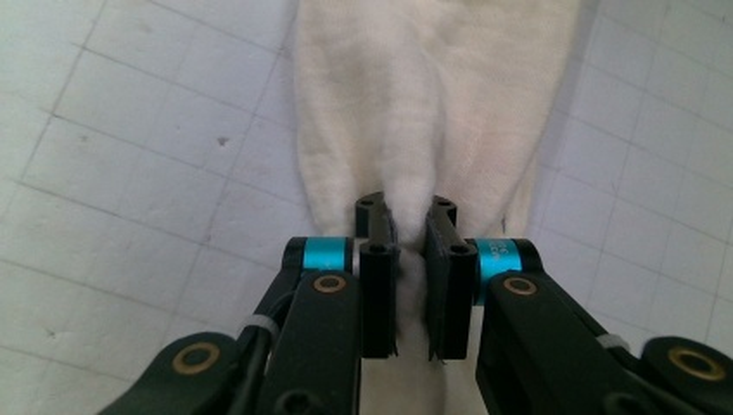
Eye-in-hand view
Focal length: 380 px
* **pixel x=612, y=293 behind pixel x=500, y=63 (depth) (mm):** 29
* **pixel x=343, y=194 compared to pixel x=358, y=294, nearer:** pixel x=358, y=294
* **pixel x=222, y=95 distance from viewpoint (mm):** 107
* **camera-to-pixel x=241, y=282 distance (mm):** 105
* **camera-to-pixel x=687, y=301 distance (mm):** 131
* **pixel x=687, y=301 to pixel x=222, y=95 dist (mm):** 169
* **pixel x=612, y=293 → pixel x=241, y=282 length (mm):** 120
